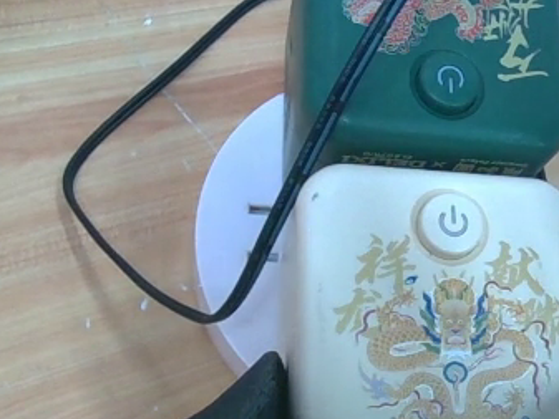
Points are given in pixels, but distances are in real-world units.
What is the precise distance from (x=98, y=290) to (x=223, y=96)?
7.1cm

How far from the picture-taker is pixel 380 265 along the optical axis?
13.0cm

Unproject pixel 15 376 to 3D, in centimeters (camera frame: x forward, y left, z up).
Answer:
(19.8, 6.5, -4.3)

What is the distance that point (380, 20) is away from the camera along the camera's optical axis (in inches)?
5.66

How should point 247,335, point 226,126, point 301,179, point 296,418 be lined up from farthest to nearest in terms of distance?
point 226,126 > point 247,335 > point 301,179 > point 296,418

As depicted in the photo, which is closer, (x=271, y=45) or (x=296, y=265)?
(x=296, y=265)

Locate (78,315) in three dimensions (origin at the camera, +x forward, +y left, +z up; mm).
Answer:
(206, 52, -29)

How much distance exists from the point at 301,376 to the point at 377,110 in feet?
0.174

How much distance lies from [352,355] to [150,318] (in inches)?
3.79

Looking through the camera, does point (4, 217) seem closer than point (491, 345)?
No

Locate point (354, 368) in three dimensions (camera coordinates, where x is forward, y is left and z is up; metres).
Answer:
(0.124, -0.013, -0.028)

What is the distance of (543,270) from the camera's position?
0.131 metres

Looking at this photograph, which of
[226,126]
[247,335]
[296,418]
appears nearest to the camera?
[296,418]

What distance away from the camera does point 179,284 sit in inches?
8.40

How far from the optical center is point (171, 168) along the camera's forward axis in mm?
226

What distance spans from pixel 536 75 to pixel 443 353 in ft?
0.205

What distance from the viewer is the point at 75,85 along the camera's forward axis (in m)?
0.230

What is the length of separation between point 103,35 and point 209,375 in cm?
10.7

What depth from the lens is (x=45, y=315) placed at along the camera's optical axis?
0.204 metres

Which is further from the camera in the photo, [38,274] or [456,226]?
[38,274]

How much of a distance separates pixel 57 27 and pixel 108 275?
0.254 feet

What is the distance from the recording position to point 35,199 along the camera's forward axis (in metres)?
0.215

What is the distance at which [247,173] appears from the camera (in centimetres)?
22.6
